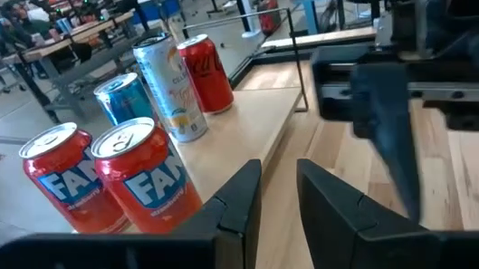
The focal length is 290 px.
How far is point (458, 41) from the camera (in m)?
0.153
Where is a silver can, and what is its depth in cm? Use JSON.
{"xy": [162, 65], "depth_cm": 38.8}
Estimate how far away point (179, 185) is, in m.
0.253
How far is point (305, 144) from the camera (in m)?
0.439
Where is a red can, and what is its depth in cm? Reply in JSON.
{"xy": [198, 52], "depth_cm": 44.8}
